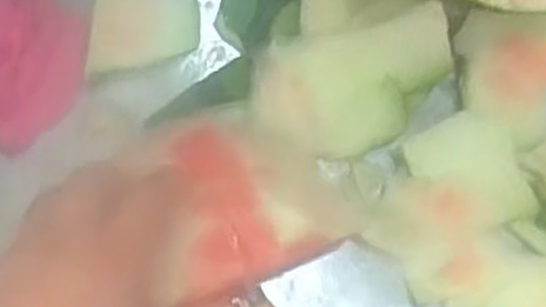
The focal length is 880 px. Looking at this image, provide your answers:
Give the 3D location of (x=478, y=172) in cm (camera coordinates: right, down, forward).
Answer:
(13.7, 1.4, 62.7)

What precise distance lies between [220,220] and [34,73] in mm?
214

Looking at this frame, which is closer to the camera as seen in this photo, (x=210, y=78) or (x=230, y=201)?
(x=230, y=201)

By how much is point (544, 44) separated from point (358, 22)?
0.434ft

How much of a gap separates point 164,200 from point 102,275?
0.065 m

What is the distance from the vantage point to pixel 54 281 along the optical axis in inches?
16.18

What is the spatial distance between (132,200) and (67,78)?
0.178m

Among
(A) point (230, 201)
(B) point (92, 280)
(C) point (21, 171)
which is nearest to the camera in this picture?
(B) point (92, 280)

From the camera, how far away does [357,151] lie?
24.68 inches

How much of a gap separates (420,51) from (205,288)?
0.242 m

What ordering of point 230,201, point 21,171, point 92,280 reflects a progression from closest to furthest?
point 92,280, point 230,201, point 21,171

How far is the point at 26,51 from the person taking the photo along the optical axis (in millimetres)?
609

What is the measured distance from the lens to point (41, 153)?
0.610 metres

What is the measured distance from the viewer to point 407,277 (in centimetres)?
61.8

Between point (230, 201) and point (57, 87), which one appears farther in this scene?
point (57, 87)

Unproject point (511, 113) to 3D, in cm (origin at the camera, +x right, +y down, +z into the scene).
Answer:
(16.2, -2.6, 64.3)

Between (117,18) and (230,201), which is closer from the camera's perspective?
(230,201)

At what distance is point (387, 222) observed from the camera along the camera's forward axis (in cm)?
62.3

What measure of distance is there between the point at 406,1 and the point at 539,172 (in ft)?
0.484

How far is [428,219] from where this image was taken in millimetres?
621

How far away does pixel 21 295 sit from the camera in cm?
39.7

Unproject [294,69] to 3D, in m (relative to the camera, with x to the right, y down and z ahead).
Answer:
(0.014, -0.057, 0.627)

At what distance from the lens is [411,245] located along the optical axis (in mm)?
618
